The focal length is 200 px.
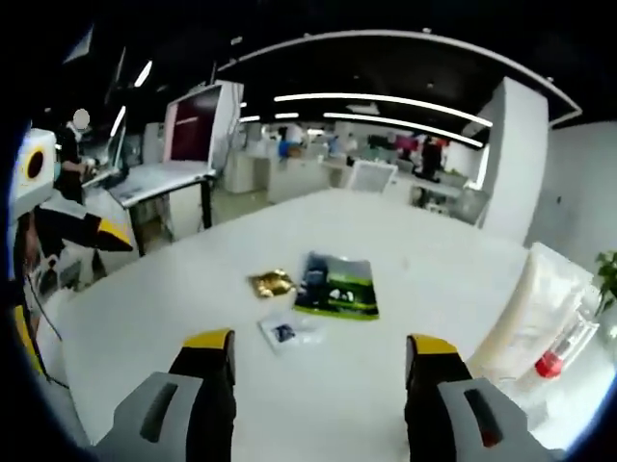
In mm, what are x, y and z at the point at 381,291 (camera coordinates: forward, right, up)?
(315, 96, -81)

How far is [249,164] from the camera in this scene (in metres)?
3.128

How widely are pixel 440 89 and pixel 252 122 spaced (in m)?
3.892

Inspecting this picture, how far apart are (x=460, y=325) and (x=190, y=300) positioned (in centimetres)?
40.2

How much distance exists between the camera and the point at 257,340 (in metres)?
0.207

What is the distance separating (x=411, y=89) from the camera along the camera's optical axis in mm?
2728

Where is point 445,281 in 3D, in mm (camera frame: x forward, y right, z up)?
(350, 247, -81)

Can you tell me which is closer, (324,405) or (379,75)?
(324,405)

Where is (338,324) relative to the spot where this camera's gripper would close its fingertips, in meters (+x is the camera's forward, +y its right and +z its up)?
(0.117, 0.010, -0.051)

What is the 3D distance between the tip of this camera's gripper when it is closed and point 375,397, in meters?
0.110

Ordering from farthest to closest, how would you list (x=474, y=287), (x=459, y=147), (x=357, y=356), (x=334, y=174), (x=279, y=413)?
1. (x=459, y=147)
2. (x=334, y=174)
3. (x=474, y=287)
4. (x=357, y=356)
5. (x=279, y=413)

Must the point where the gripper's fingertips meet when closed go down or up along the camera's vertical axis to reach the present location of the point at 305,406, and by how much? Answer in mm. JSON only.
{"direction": "down", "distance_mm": 97}

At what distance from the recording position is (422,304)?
28.9cm

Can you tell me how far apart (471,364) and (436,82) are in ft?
13.117

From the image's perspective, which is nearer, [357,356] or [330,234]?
[357,356]

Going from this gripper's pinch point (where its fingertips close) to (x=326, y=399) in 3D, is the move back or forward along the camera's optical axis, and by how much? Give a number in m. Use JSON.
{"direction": "forward", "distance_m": 0.023}

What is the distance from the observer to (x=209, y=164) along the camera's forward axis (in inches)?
16.91

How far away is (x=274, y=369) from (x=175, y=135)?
0.686m

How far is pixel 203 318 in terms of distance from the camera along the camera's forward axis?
0.220 metres

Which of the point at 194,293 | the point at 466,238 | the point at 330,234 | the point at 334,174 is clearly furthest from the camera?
the point at 334,174

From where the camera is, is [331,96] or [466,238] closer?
[466,238]

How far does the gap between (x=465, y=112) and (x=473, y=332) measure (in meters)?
4.381

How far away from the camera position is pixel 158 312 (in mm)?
204

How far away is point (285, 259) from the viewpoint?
1.225 ft

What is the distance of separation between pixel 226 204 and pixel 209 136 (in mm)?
2558

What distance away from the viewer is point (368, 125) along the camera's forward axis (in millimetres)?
3561

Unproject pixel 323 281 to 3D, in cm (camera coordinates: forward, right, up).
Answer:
(32.0, 0.2, -6.4)
